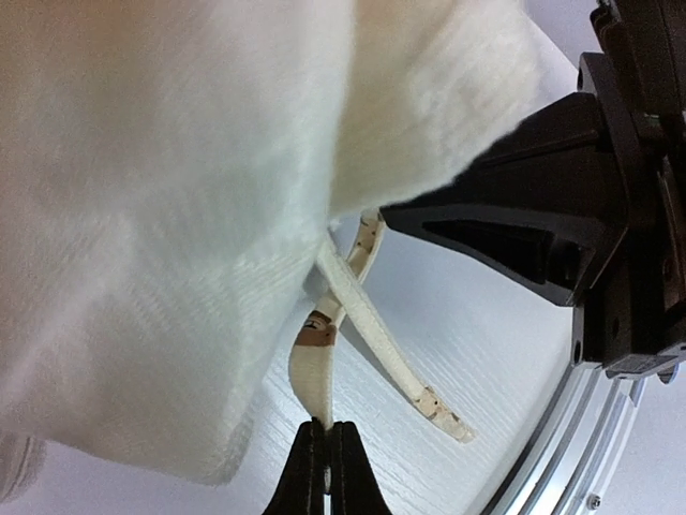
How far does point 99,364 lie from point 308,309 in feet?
0.29

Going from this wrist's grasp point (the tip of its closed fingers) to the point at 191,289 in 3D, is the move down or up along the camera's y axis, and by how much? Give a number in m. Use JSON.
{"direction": "up", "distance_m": 0.039}

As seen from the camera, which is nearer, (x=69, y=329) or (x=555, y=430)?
(x=69, y=329)

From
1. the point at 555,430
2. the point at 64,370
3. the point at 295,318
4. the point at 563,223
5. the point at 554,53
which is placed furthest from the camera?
the point at 554,53

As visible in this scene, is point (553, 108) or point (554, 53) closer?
point (553, 108)

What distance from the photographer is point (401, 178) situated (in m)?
0.11

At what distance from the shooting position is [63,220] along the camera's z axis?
113mm

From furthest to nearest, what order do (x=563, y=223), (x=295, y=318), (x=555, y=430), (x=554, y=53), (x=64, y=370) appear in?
(x=554, y=53) → (x=555, y=430) → (x=295, y=318) → (x=64, y=370) → (x=563, y=223)

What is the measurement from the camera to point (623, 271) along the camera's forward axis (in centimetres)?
7.5

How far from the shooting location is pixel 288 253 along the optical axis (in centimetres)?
13.4

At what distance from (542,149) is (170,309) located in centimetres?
13.3

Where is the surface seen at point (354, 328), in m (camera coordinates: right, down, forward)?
(0.010, 0.035, 0.163)

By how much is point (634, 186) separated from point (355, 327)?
12.5cm

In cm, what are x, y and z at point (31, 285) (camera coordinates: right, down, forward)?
(-11.5, 1.3, 10.7)

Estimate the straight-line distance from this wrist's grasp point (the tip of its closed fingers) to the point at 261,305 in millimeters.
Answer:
62

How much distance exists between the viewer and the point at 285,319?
0.489ft

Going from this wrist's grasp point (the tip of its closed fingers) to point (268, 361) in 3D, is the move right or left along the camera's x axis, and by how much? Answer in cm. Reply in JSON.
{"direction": "left", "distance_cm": 2.6}

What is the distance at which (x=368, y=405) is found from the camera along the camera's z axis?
6.17 inches

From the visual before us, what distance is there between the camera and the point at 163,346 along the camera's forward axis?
0.12 metres

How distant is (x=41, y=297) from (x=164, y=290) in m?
0.05

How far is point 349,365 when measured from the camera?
16.0 cm

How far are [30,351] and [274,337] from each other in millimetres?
102

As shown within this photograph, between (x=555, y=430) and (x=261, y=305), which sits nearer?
(x=261, y=305)

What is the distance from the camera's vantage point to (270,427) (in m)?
0.14

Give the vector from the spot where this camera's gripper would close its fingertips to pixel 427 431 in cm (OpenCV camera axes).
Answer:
(4.7, 3.6, 6.8)

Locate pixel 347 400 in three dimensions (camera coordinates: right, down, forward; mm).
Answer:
(7, 67, 155)

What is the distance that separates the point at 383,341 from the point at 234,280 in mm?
68
